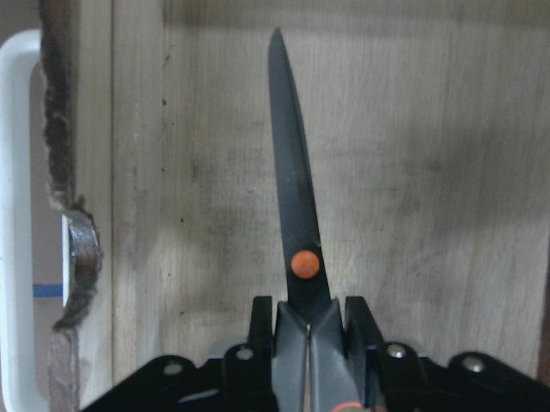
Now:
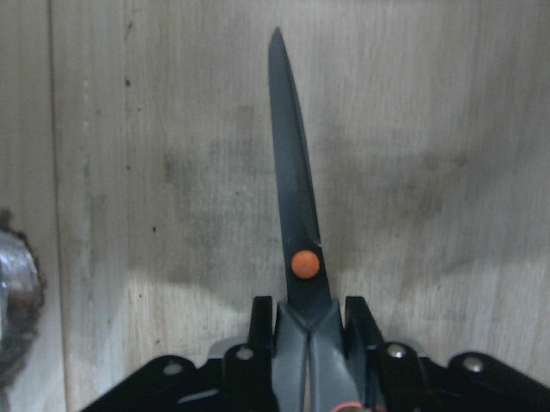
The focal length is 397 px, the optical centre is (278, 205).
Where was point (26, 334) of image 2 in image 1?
[88, 291]
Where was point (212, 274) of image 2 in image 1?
[228, 258]
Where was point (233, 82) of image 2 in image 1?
[247, 103]
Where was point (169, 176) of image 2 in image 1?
[195, 177]
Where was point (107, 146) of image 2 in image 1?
[149, 152]
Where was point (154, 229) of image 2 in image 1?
[182, 220]
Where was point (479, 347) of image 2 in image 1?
[453, 327]
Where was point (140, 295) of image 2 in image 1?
[169, 274]
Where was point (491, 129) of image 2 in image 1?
[461, 142]
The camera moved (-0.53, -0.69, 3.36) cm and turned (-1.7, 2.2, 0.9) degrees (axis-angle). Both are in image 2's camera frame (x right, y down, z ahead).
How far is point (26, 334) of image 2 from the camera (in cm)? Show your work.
Same point in image 1: (88, 291)
Lens distortion: small
Corrected for the turn = (88, 291) rotated by (1.7, -2.2, -0.9) degrees = (71, 283)
Parallax in y = 283 - 334 = -51 px
Pixels from centre = 283 - 205 = 78 px
Depth = (focal length × move down - pixels from centre × move ahead) / parallax = (397 × (-0.69) - 78 × 3.36) / (-51) = (-273.93 - 262.08) / (-51) = -536.01 / (-51) = 10.5 cm
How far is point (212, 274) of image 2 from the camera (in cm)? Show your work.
Same point in image 1: (228, 258)
Lens distortion: small
Corrected for the turn = (228, 258) rotated by (1.7, -2.2, -0.9) degrees = (213, 247)
Parallax in y = 247 - 274 = -27 px
Pixels from centre = 247 - 205 = 42 px
Depth = (focal length × move down - pixels from centre × move ahead) / parallax = (397 × (-0.69) - 42 × 3.36) / (-27) = (-273.93 - 141.12) / (-27) = -415.05 / (-27) = 15.4 cm
